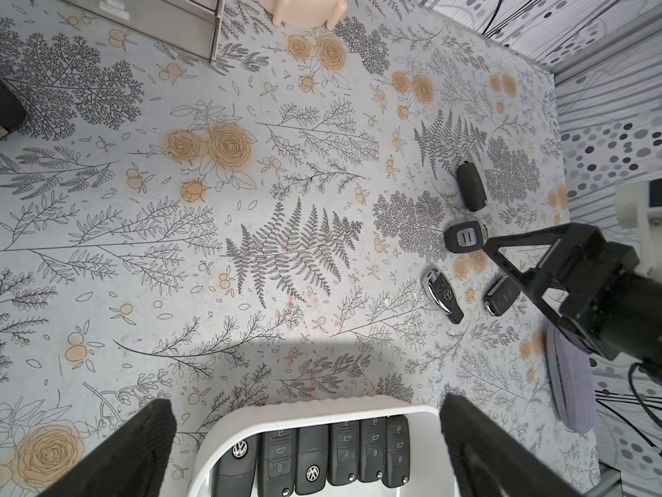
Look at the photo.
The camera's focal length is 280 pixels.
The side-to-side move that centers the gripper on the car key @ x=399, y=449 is 4.0 inches to the right.
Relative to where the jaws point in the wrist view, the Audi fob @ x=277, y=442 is 6.5 inches down.
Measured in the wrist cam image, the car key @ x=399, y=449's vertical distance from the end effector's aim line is 8.8 inches down.
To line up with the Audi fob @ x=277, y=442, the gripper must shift left.
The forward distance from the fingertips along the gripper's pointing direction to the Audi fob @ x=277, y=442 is 3.4 inches.
